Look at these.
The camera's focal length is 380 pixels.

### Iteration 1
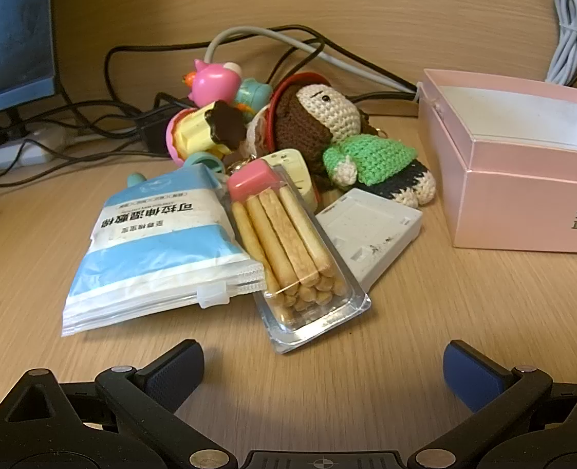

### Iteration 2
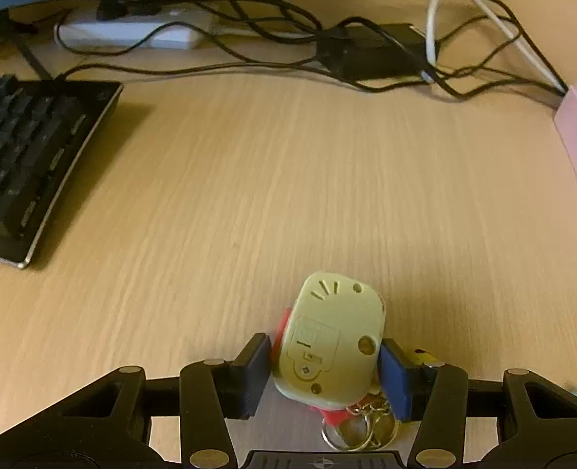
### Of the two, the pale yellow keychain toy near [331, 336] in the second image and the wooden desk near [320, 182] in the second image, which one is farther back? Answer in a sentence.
Between the pale yellow keychain toy near [331, 336] in the second image and the wooden desk near [320, 182] in the second image, the one lying at greater depth is the wooden desk.

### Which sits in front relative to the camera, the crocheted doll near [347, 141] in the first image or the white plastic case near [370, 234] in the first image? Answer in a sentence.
Between the white plastic case near [370, 234] in the first image and the crocheted doll near [347, 141] in the first image, the nearer to the camera turns out to be the white plastic case.

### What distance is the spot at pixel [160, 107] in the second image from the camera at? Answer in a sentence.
The spot at pixel [160, 107] in the second image lies at roughly 26.8cm from the camera.

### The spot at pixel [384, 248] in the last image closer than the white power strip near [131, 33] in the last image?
yep

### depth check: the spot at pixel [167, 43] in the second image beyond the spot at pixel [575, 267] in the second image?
yep

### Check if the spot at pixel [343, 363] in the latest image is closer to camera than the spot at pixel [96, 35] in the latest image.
yep

